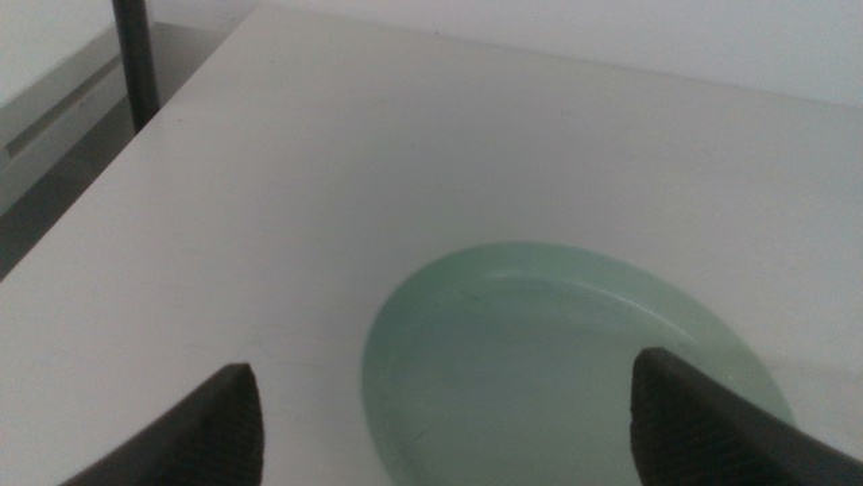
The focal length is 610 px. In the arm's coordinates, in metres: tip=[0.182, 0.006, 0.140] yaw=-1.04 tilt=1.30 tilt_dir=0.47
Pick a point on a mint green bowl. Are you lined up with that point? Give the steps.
Mint green bowl: pixel (567, 365)
Going straight down, the gripper lands: below the image
Gap right in the image ≈ 0.079 m
Gap up in the image ≈ 0.113 m
Image right, in the arm's axes = (cos(yaw), sin(yaw)) = (cos(-1.04), sin(-1.04)) = (0.506, -0.862)
Image up, in the arm's axes = (-sin(yaw), cos(yaw)) = (0.862, 0.506)
Move = gap right * image right + gap up * image up = 0.079 * (0.506, -0.862) + 0.113 * (0.862, 0.506) = (0.137, -0.011) m
New position = tip + move = (0.182, 0.006) + (0.137, -0.011) = (0.319, -0.005) m
Distance to move = sqrt(0.137^2 + (-0.011)^2) = 0.137 m
Lined up (within 0.02 m)? 0.137 >= 0.02, so no
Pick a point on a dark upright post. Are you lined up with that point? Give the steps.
Dark upright post: pixel (131, 54)
Going straight down, the gripper lands: below the image
Gap right in the image ≈ -0.169 m
Gap up in the image ≈ 0.286 m
Image right, in the arm's axes = (cos(yaw), sin(yaw)) = (cos(-1.04), sin(-1.04)) = (0.506, -0.862)
Image up, in the arm's axes = (-sin(yaw), cos(yaw)) = (0.862, 0.506)
Move = gap right * image right + gap up * image up = -0.169 * (0.506, -0.862) + 0.286 * (0.862, 0.506) = (0.161, 0.290) m
New position = tip + move = (0.182, 0.006) + (0.161, 0.290) = (0.343, 0.296) m
Distance to move = sqrt(0.161^2 + 0.290^2) = 0.332 m
Lined up (within 0.02 m)? 0.332 >= 0.02, so no
